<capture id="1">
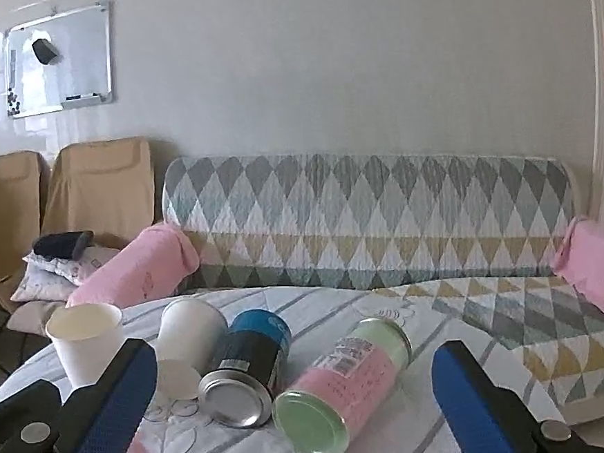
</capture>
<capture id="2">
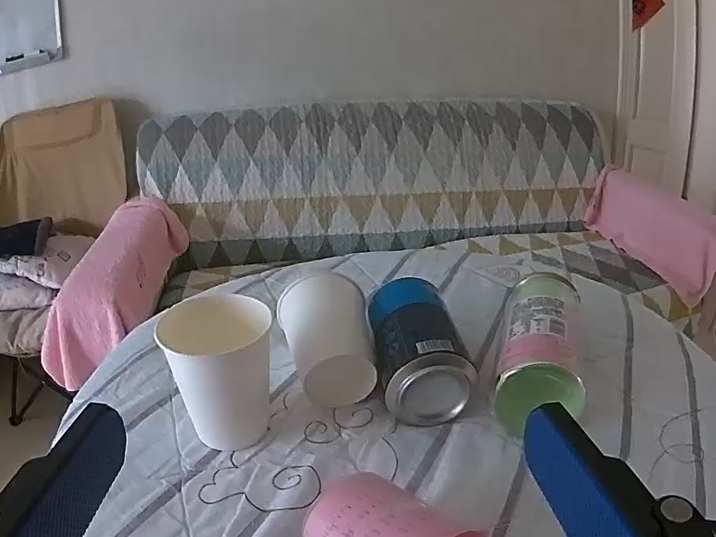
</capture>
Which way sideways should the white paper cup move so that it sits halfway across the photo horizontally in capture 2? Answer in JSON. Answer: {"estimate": "right"}
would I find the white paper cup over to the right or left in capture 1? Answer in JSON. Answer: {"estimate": "left"}
